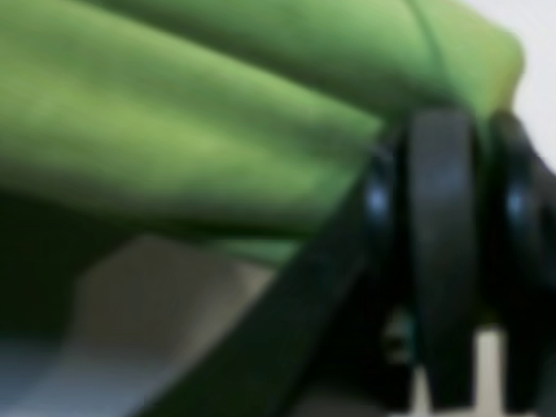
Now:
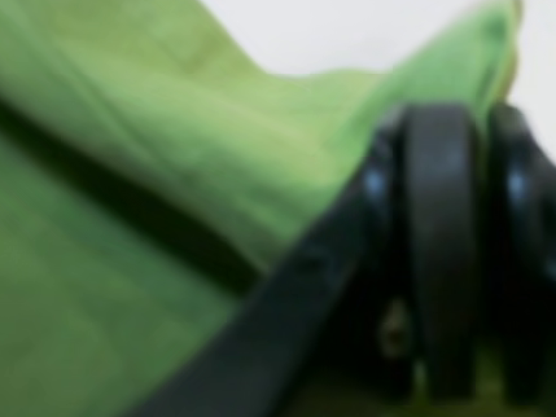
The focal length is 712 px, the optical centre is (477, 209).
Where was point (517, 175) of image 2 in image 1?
on the gripper
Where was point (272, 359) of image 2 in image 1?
on the gripper
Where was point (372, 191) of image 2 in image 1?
on the gripper
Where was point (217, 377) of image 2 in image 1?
on the gripper
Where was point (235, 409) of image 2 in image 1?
on the gripper
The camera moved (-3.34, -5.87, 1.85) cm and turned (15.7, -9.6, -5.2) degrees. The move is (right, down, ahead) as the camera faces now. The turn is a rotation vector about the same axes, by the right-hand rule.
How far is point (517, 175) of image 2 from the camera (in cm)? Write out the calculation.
Match in image 1: it moves with the camera, so can't triangulate
Depth ~ 9.8 cm
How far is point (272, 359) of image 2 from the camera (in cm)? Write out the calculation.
Match in image 1: it moves with the camera, so can't triangulate
Depth ~ 7.0 cm
